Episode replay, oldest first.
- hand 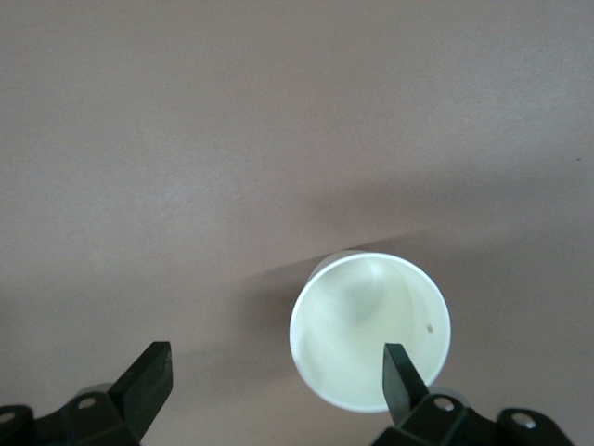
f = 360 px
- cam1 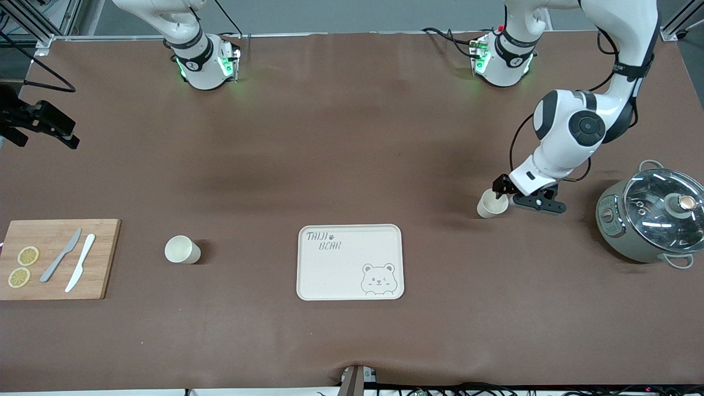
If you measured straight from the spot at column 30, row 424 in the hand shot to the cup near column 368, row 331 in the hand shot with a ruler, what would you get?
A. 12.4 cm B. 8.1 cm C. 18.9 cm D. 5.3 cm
C
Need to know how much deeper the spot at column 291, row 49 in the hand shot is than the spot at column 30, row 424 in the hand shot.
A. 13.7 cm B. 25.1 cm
A
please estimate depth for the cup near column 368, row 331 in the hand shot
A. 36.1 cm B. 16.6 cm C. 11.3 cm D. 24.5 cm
D
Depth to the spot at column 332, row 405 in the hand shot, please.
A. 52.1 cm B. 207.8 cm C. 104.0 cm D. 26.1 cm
D
